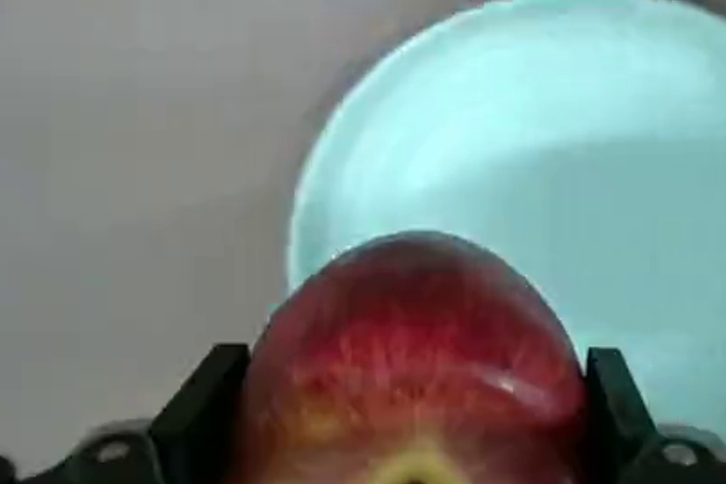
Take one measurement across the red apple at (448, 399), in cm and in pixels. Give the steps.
Physical size ≈ 6.1 cm
Endpoints: (242, 399), (584, 399)
Size in the image = 584 - 242 = 342 px
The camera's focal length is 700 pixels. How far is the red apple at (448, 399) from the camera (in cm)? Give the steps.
Depth = focal length · physical size / size in the image = 700 · 6.1 / 342 = 12.5 cm
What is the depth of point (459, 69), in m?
0.239
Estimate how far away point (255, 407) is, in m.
0.122
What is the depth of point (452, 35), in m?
0.232
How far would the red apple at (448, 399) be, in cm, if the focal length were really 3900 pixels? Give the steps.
Depth = focal length · physical size / size in the image = 3900 · 6.1 / 342 = 69.6 cm
